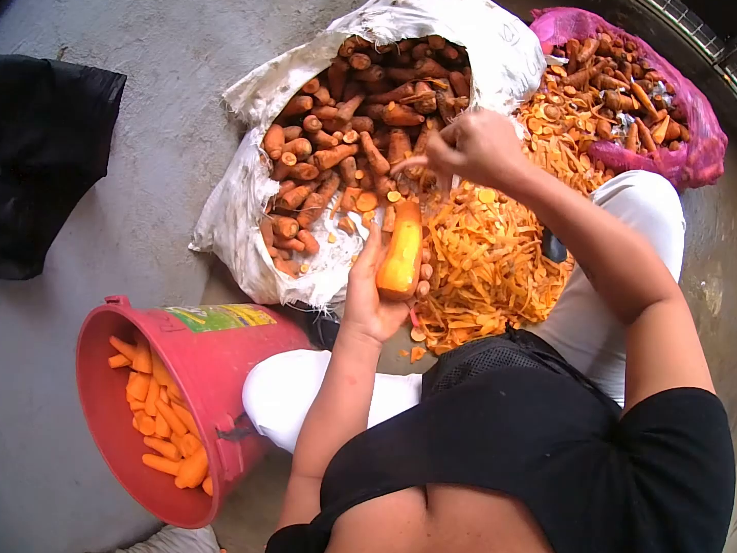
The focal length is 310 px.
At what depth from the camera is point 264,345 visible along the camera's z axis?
2.097 feet

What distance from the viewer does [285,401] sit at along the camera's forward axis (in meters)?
0.374

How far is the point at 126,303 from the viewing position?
0.411 metres

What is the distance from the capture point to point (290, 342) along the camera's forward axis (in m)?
0.754

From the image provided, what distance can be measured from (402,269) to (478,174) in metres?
0.122

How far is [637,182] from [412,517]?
0.417m

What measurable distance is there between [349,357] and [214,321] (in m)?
0.359

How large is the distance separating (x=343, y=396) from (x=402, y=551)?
0.595ft

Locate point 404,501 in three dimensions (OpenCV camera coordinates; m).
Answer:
(0.026, 0.181, 0.204)

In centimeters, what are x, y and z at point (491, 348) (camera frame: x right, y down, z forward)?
(14.5, 8.3, 34.2)

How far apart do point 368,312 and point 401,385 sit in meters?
0.186

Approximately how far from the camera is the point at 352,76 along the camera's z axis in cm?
69.1

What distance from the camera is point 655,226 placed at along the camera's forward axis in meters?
0.236

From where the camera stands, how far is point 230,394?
1.420ft

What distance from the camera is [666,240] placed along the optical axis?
235mm

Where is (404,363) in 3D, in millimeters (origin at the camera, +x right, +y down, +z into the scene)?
(99, 240, 845)

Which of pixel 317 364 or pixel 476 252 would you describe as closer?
pixel 317 364

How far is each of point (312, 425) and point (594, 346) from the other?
0.356 meters

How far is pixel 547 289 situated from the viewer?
28.36 inches
